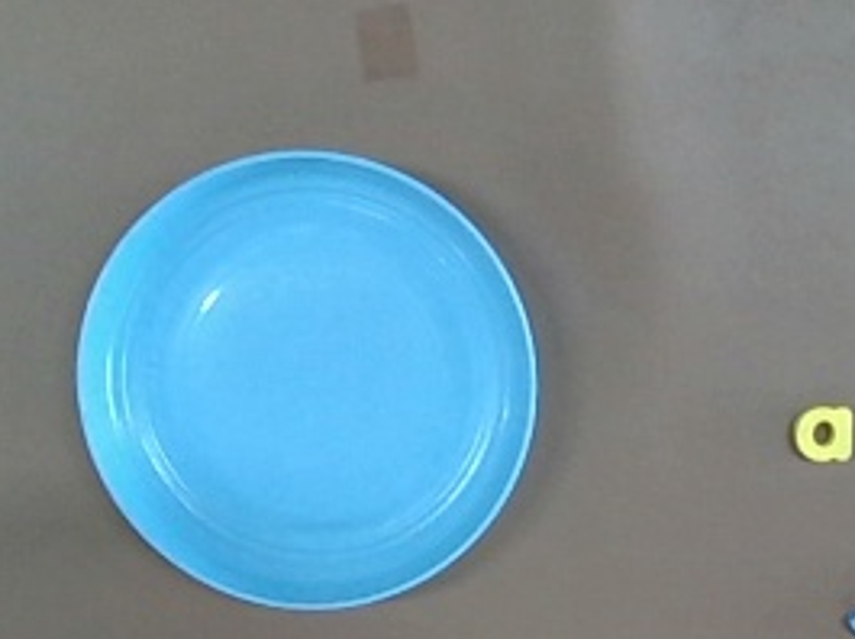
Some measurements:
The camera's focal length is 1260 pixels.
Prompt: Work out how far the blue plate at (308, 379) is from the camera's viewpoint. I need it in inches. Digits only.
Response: 21.9

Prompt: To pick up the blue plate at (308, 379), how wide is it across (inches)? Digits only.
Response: 7.9

